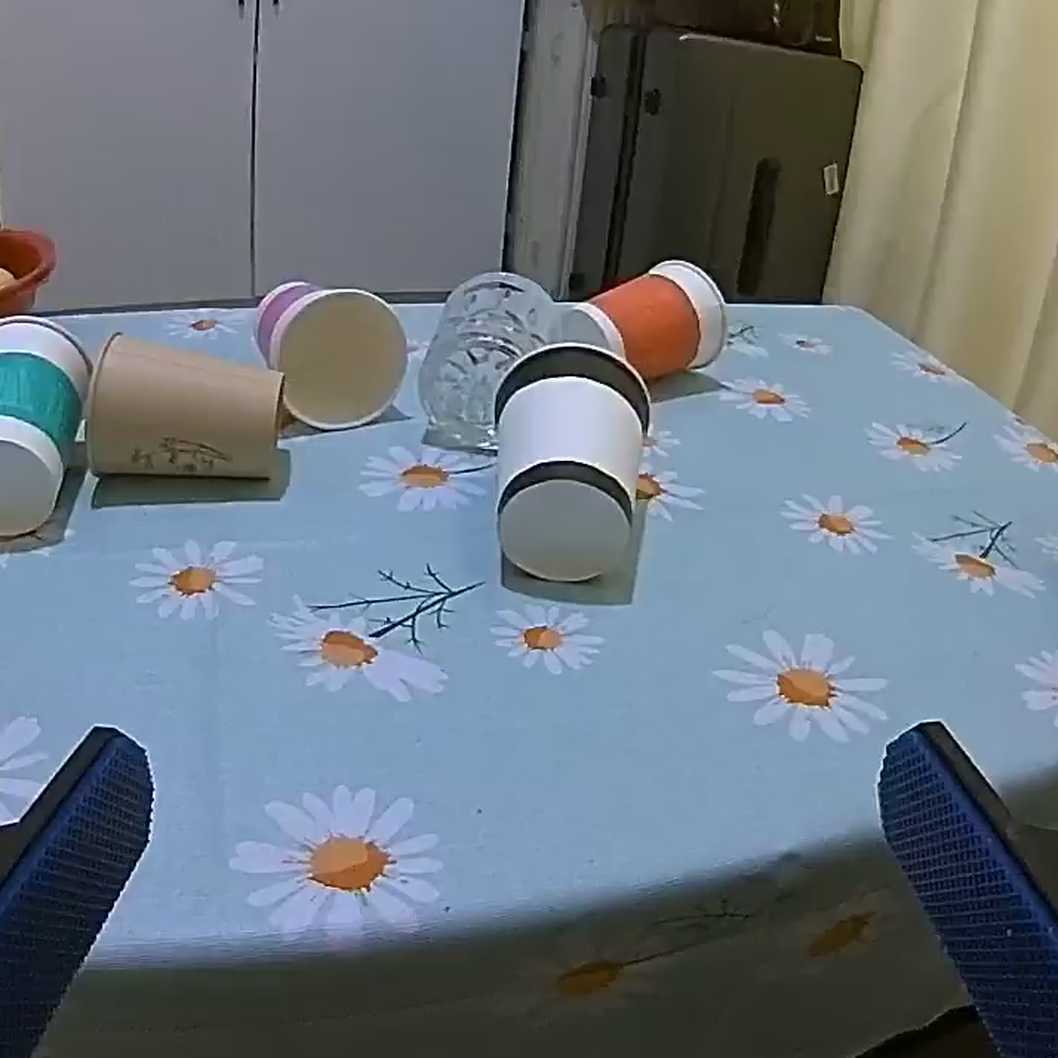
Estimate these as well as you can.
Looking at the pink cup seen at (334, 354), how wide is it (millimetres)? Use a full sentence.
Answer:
The width across the pink cup seen at (334, 354) works out to 80 millimetres.
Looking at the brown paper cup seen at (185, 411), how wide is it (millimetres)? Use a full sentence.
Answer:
The width across the brown paper cup seen at (185, 411) works out to 59 millimetres.
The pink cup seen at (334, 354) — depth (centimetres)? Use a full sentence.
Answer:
From where the picture was taken, the pink cup seen at (334, 354) is about 46.6 centimetres away.
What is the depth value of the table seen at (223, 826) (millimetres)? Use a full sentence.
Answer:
From where the picture was taken, the table seen at (223, 826) is about 252 millimetres away.
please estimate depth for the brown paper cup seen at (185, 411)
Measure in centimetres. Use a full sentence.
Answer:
The brown paper cup seen at (185, 411) sits 39.2 centimetres from the camera.
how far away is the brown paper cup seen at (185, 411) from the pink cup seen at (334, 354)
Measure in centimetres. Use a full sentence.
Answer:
The estimated distance from the brown paper cup seen at (185, 411) to the pink cup seen at (334, 354) is 9.7 centimetres.
